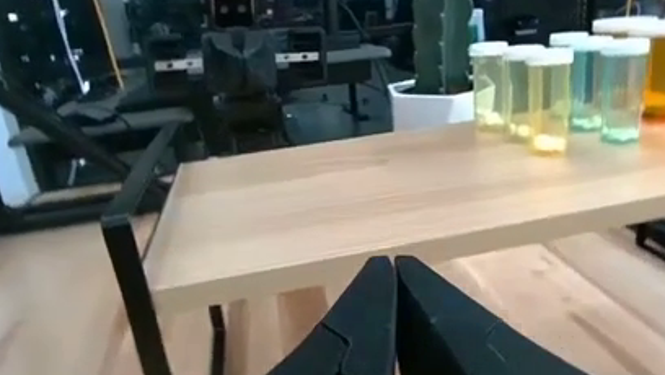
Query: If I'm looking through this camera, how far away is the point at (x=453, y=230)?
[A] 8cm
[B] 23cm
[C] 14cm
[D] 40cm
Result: [B]
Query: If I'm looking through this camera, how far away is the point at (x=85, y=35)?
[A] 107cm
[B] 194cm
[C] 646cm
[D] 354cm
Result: [D]
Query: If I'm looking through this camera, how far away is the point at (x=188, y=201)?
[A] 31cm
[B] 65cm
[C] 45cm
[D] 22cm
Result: [A]
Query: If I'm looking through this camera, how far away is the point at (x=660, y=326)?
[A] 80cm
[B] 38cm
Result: [B]
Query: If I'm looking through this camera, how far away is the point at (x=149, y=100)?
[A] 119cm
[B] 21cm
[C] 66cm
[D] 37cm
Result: [A]
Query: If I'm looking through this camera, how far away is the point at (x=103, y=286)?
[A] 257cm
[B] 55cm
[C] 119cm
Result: [B]
